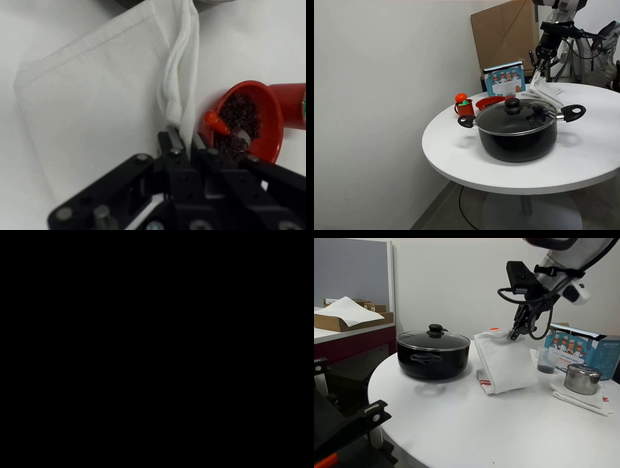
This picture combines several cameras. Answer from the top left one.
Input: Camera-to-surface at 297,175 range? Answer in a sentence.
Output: The distance from the camera to the surface at 297,175 is 11.4 cm.
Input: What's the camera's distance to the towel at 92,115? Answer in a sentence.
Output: The z-distance from the camera to the towel at 92,115 is 19.5 cm.
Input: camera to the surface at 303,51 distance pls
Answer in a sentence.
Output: The photo places the surface at 303,51 at a depth of 50.8 cm.
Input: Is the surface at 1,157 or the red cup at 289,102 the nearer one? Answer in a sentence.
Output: The nearer to the camera, of the surface at 1,157 and the red cup at 289,102, is the surface at 1,157.
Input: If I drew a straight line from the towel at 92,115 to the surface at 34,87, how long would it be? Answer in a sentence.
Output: The direct distance between the towel at 92,115 and the surface at 34,87 works out to 7.1 cm.
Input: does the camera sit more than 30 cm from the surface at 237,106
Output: yep
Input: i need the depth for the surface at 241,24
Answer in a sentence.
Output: The surface at 241,24 lies at roughly 40.7 cm from the camera.
